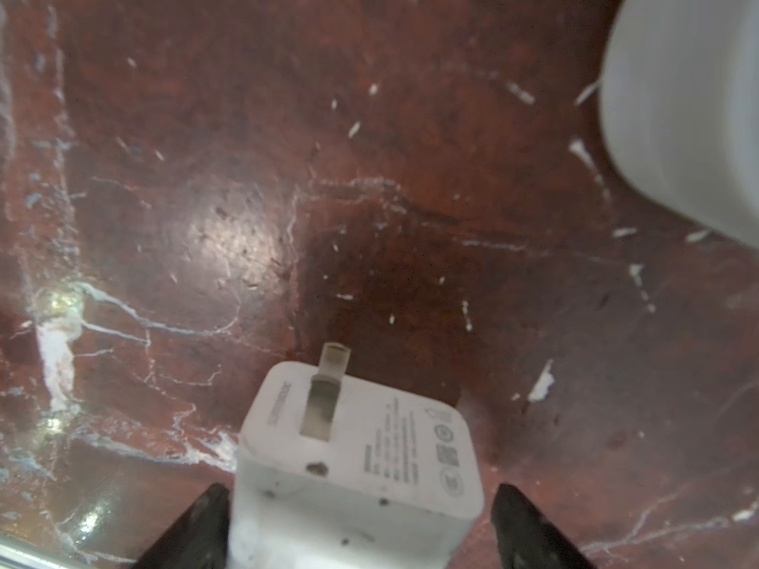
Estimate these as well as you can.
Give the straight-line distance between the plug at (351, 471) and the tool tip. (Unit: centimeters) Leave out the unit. 2.8
